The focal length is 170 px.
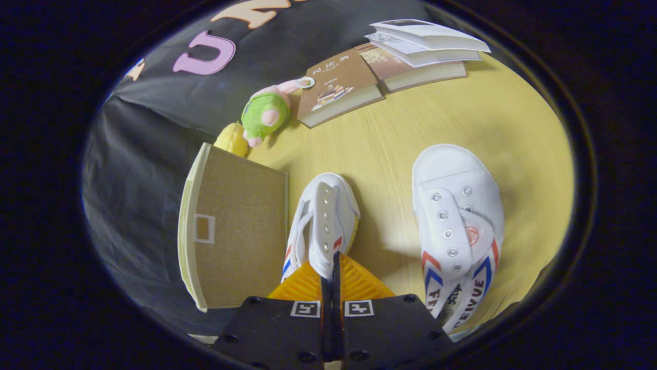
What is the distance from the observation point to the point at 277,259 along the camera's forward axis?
241 mm

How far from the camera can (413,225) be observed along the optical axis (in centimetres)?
17.5

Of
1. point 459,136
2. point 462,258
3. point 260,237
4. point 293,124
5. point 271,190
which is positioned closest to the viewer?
point 462,258

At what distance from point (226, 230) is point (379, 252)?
0.657 feet

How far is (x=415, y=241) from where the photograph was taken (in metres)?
0.17

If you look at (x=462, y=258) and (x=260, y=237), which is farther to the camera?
(x=260, y=237)

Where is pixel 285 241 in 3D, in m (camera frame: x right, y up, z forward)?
(-0.080, -0.096, 0.267)

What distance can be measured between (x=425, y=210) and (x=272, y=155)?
35.3 cm

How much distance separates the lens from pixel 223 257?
0.551 ft

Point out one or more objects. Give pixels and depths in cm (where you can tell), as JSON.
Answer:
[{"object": "storage box", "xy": [231, 228], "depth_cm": 19.4}, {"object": "white canvas shoe", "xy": [323, 218]}, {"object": "yellow table", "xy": [390, 133], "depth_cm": 21.8}]

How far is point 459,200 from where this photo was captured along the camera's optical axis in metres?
0.12

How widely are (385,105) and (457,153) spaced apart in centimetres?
16.5

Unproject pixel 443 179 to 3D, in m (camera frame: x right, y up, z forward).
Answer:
(0.104, 0.014, 0.133)

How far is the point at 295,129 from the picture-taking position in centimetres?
35.3

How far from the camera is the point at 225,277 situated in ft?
0.52

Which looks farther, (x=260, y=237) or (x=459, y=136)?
(x=260, y=237)

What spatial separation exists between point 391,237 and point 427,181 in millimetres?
88

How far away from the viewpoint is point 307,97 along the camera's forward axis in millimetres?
301
